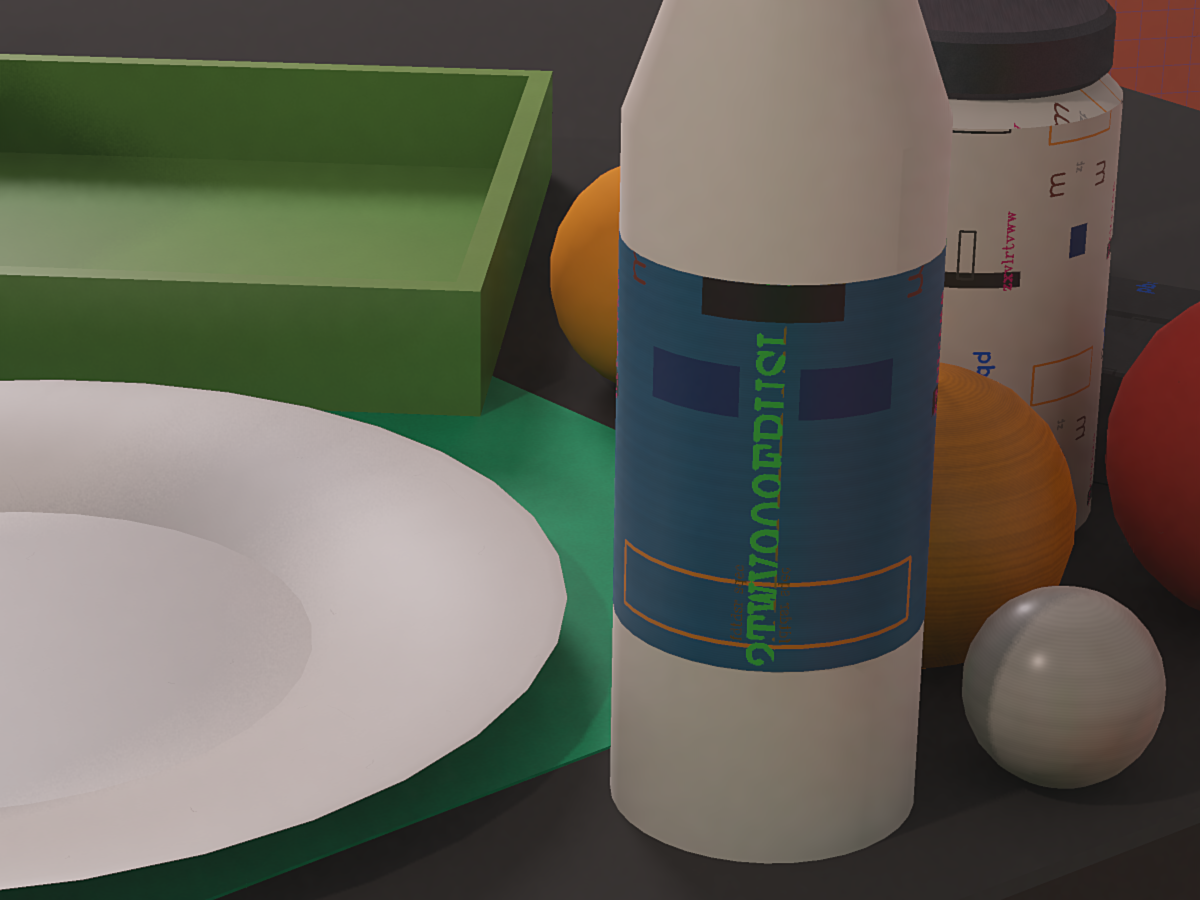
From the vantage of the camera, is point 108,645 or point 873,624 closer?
point 873,624

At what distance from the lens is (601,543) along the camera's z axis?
71.5 cm

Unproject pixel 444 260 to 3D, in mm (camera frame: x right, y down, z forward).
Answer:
(-46, -56, 900)

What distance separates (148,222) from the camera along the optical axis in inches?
36.61

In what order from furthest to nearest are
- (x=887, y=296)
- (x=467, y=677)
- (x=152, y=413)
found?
(x=152, y=413), (x=467, y=677), (x=887, y=296)

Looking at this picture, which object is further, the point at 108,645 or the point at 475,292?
the point at 475,292

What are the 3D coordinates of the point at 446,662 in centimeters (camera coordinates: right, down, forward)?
(-3.1, 4.3, 62.5)

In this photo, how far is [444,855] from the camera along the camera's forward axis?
22.77 inches

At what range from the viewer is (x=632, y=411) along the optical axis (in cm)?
56.2

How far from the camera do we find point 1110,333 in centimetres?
76.9

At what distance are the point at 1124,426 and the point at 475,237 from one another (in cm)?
22.1

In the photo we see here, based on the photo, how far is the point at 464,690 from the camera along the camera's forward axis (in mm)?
609

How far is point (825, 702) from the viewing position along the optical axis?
56.6 centimetres

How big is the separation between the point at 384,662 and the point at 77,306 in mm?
197

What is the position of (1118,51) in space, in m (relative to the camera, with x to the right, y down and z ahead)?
(0.665, -0.511, 3.921)

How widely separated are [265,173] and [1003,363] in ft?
1.199

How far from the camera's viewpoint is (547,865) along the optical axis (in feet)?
1.888

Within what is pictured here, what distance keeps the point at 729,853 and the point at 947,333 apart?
151 millimetres

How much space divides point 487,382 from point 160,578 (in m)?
0.148

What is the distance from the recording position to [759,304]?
536 millimetres

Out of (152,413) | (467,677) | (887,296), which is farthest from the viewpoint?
(152,413)

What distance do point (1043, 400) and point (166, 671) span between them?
8.05 inches

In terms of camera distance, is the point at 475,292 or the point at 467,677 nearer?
the point at 467,677
